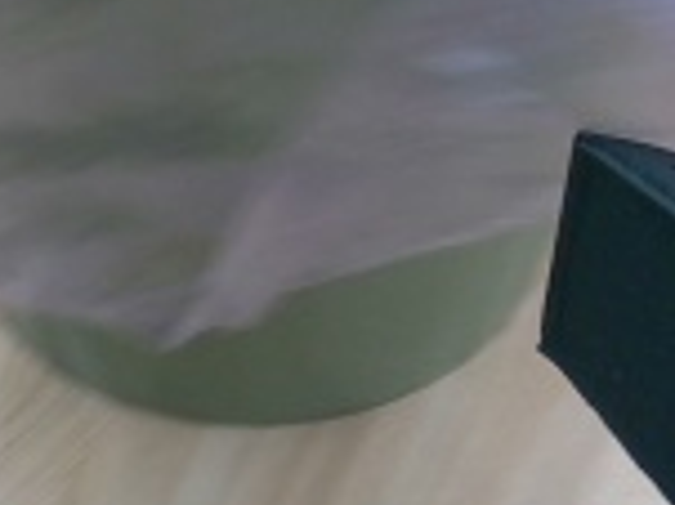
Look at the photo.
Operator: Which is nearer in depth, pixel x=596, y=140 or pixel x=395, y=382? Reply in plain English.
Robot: In the comparison between pixel x=596, y=140 and pixel x=395, y=382, the closer to the camera is pixel x=596, y=140.
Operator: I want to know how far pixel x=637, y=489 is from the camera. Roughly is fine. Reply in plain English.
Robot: In camera coordinates, pixel x=637, y=489 has a depth of 230mm.
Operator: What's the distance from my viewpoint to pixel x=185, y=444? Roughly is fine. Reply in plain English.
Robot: In this image, the depth of pixel x=185, y=444 is roughly 227mm.
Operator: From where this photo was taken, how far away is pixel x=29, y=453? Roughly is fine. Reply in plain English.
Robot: Pixel x=29, y=453 is at a depth of 223mm.
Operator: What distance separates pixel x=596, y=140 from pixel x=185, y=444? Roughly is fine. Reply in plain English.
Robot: The distance separating pixel x=596, y=140 and pixel x=185, y=444 is roughly 149mm.
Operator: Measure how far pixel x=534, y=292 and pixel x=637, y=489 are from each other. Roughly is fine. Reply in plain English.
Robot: A string stretched from pixel x=534, y=292 to pixel x=637, y=489 would measure 53mm.
